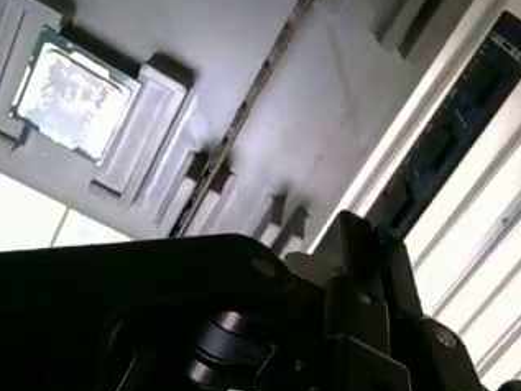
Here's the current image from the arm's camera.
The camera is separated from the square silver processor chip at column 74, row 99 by 23.1 cm.
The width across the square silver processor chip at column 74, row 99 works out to 3.6 cm.
